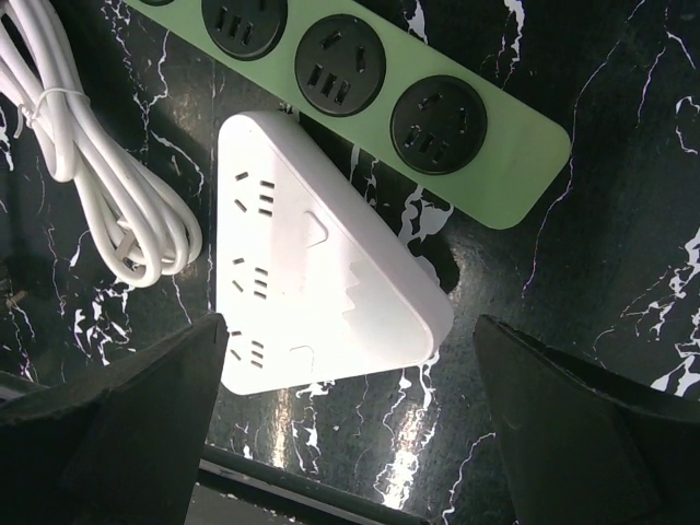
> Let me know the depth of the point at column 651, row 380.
Close to 8.2 in.
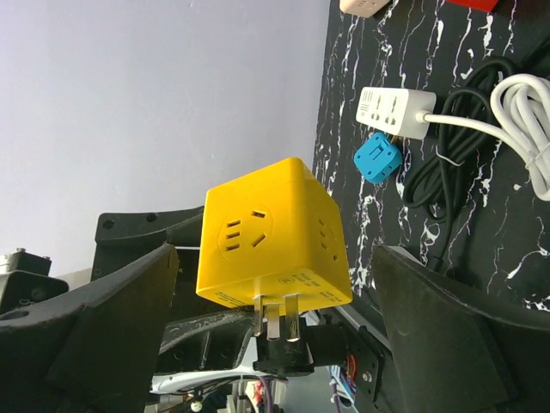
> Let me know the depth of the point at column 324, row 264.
Close to 5.8 in.
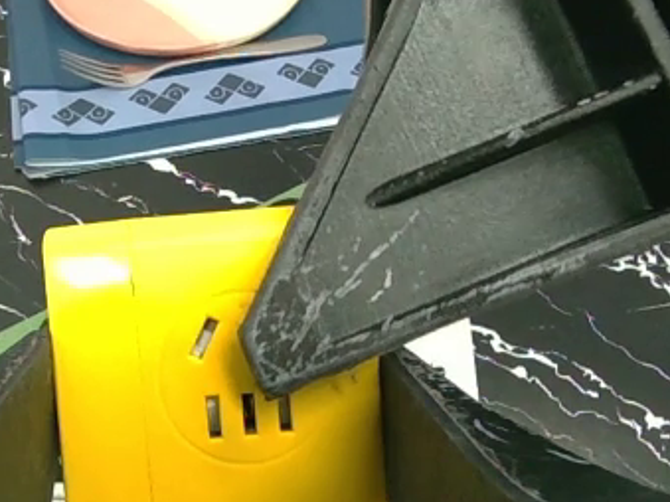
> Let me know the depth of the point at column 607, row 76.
Close to 5.6 in.
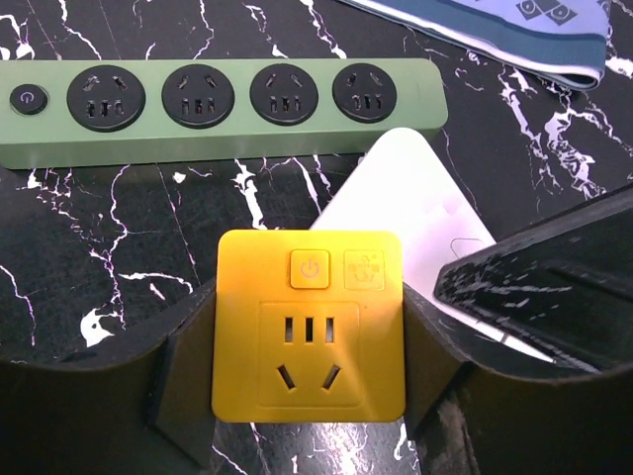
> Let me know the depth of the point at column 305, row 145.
Close to 8.7 in.
